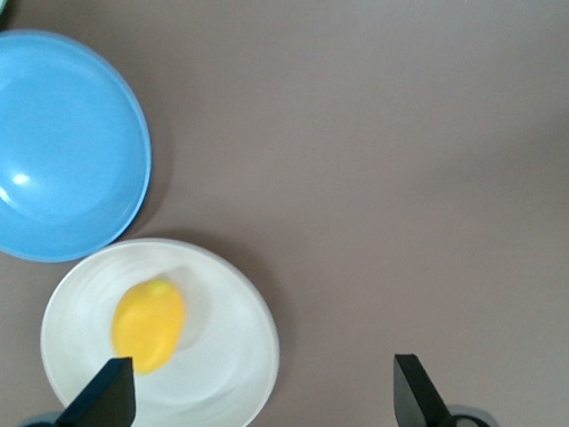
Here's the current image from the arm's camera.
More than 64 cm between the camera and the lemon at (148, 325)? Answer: no
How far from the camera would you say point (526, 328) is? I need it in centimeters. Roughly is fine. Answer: 42 cm
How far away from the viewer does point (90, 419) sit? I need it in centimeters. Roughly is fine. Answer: 12 cm
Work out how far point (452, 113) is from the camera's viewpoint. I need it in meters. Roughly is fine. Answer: 0.38 m
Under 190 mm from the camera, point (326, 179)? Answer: no
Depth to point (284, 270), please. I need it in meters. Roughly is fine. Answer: 0.43 m
